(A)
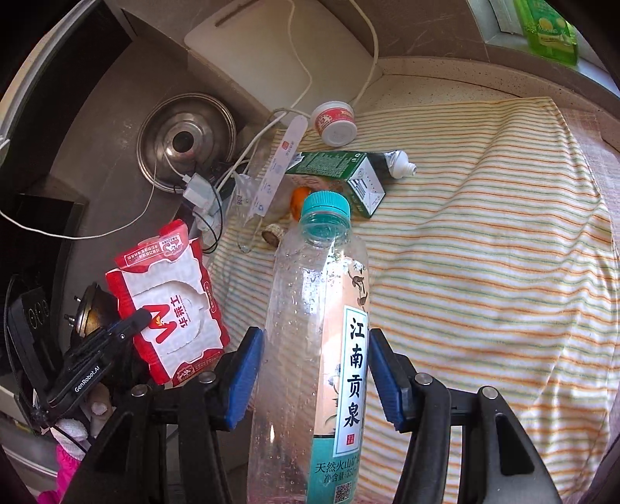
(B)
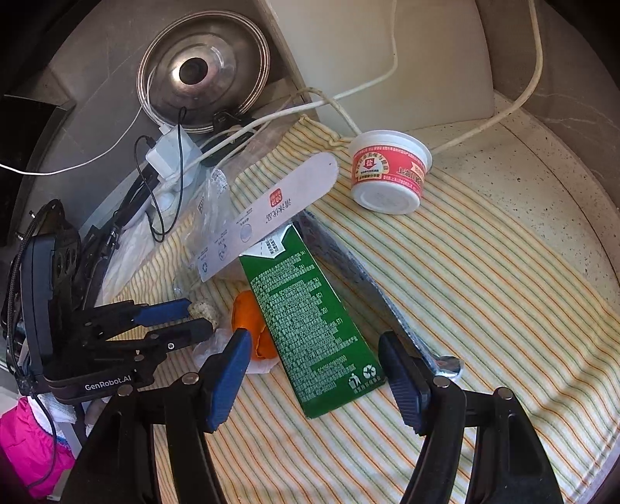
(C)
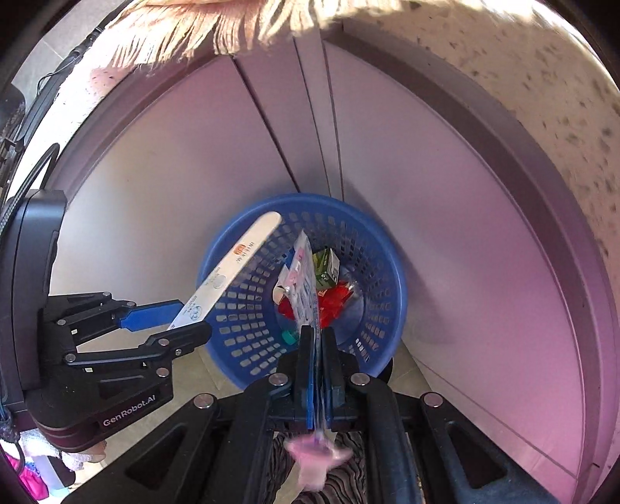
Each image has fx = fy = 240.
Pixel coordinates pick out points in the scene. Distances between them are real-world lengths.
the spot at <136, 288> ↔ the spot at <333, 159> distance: 35.1 cm
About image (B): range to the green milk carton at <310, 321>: 11.2 cm
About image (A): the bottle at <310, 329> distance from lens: 9.5 cm
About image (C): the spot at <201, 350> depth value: 82.2 cm
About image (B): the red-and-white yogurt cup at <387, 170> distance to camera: 15.1 cm
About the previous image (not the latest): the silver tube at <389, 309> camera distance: 14.2 cm
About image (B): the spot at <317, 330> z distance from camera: 10.9 cm
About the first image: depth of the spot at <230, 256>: 39.2 cm
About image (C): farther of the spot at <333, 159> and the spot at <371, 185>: The spot at <333, 159>
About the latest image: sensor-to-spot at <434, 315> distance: 25.8 cm
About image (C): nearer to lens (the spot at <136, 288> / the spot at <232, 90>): The spot at <232, 90>
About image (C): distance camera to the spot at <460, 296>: 17.0 cm
